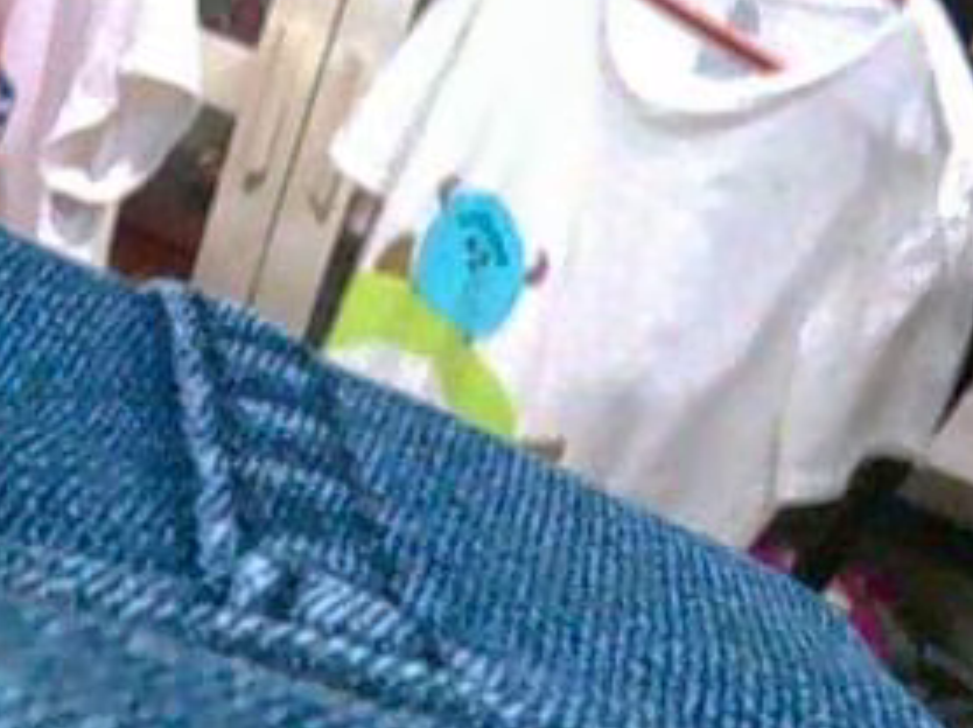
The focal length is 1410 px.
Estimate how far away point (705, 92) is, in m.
0.776
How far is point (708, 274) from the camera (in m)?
0.797
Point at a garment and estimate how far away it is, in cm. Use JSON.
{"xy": [712, 253], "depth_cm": 79.4}
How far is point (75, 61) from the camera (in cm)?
73.0
